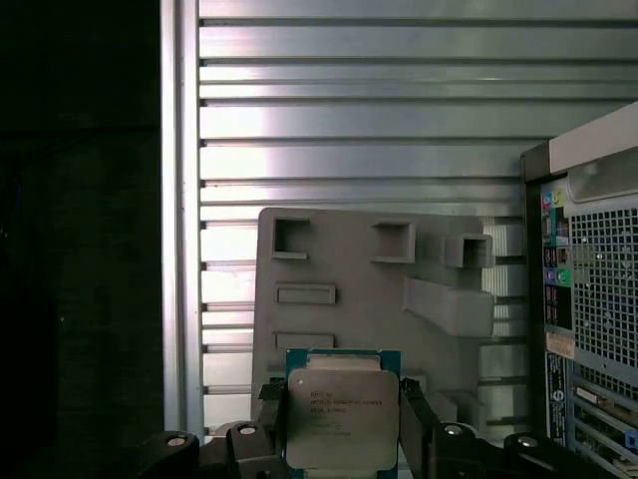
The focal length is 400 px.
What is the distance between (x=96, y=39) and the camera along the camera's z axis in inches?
46.81

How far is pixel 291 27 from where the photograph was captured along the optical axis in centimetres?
38.9

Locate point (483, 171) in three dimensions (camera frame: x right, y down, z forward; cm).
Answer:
(16.6, -7.2, 39.2)

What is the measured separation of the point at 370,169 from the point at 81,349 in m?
1.16

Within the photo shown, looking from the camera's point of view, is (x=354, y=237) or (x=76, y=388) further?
(x=76, y=388)

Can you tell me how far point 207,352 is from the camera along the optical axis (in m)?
0.38

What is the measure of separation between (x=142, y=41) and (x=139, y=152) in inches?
13.35

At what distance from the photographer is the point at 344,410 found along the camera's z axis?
149 mm

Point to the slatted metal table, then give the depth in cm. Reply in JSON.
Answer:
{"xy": [349, 120], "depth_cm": 38.9}

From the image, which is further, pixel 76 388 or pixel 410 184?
pixel 76 388

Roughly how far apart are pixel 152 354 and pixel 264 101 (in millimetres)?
1017

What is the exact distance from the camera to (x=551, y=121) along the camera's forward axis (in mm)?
395

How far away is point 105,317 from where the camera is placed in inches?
46.38

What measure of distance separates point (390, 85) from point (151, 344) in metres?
1.07

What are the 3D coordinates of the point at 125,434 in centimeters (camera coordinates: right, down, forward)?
(-57.4, 57.1, 117.1)

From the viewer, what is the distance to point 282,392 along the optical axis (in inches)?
5.72

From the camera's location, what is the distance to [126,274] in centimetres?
118.2

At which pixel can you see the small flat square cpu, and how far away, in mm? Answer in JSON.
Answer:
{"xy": [341, 414], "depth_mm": 149}

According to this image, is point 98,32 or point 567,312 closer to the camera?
point 567,312
